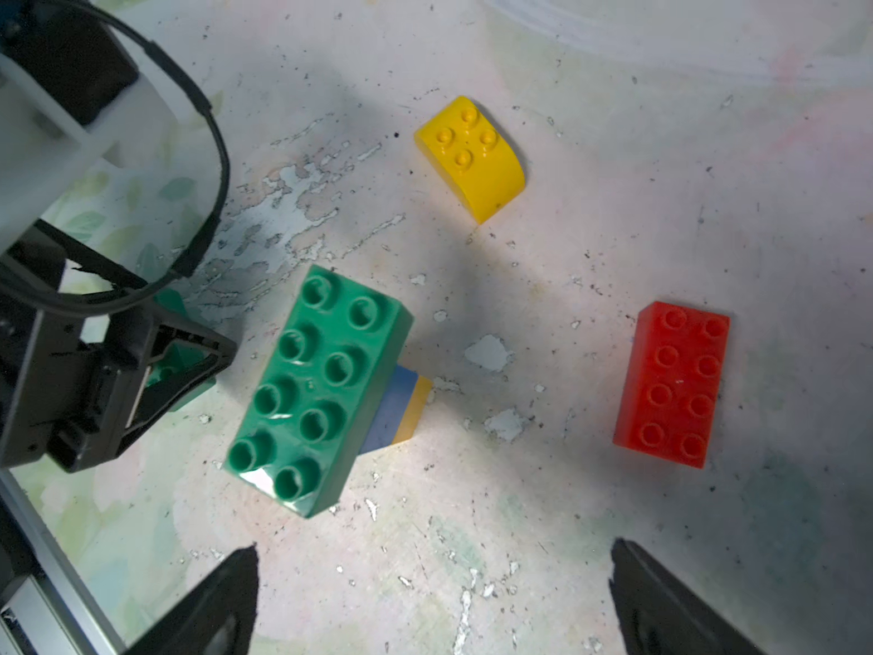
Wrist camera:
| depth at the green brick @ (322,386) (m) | 0.111 |
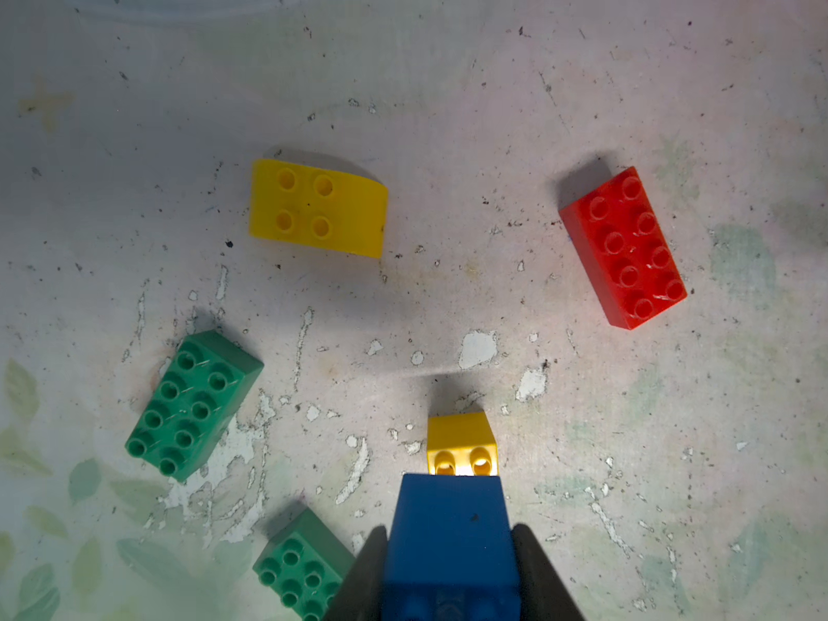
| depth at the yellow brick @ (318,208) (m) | 0.156 |
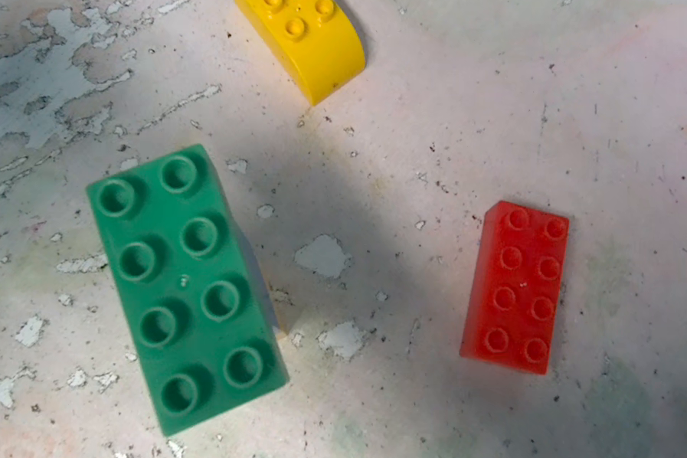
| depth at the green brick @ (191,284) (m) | 0.130 |
